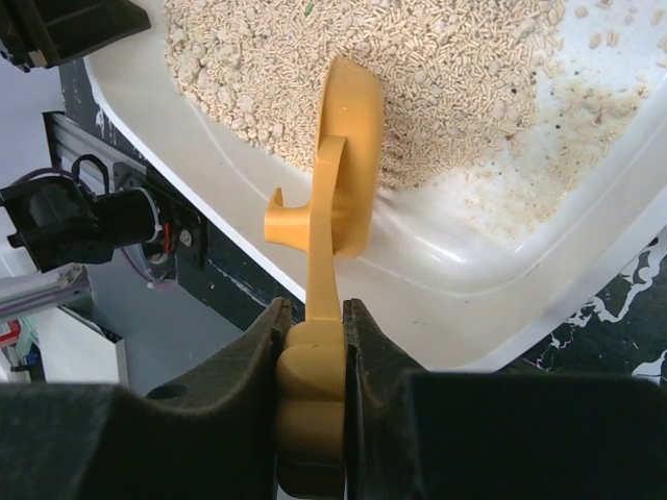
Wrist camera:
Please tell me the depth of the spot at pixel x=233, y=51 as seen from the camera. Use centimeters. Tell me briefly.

That's 33.2 cm.

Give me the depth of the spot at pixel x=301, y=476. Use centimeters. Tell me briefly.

Approximately 9.6 cm.

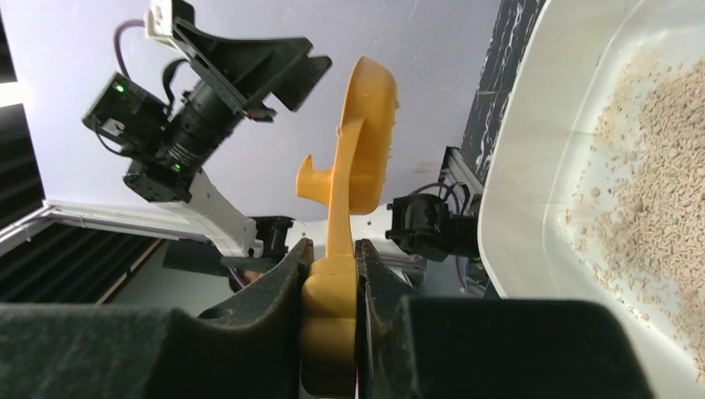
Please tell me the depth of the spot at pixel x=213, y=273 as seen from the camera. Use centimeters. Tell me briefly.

That's 102.1 cm.

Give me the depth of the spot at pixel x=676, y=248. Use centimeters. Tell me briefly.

Approximately 24.0 cm.

